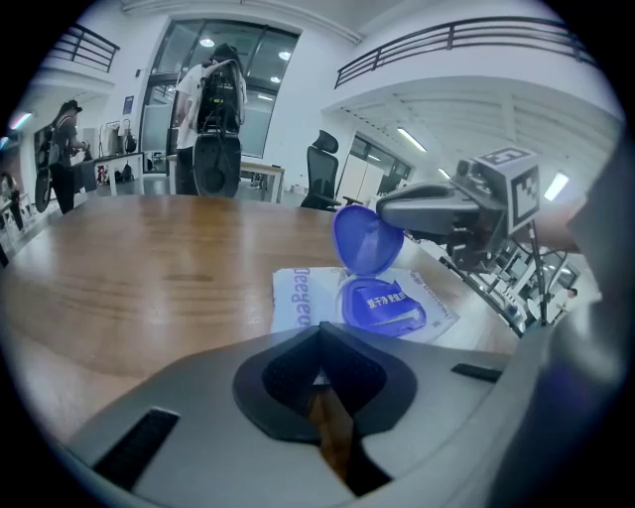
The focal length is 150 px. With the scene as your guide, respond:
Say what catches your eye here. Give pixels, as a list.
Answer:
- blue lid (366,239)
- wet wipes pack (299,301)

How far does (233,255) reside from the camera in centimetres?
19.0

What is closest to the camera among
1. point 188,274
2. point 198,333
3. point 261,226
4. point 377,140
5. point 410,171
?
point 198,333

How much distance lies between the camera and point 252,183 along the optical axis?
2948mm

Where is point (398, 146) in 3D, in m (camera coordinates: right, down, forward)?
(2.603, -3.487, 3.941)

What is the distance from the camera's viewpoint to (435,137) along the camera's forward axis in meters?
2.316

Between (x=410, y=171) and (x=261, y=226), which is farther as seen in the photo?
(x=410, y=171)

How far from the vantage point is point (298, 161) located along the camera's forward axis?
343.0 centimetres

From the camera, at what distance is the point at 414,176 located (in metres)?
4.592

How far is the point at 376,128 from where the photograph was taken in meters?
3.428

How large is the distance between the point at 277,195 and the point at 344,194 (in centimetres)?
360.3

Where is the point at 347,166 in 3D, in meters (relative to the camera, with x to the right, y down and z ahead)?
(0.843, -2.517, 3.945)

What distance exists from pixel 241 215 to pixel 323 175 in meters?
1.271

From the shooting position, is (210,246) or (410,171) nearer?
(210,246)

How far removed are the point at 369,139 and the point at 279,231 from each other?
16.605 feet

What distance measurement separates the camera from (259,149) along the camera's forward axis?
121.88 inches

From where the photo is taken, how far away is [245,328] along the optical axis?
11.9 centimetres

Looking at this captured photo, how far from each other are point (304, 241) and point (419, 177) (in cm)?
620.7
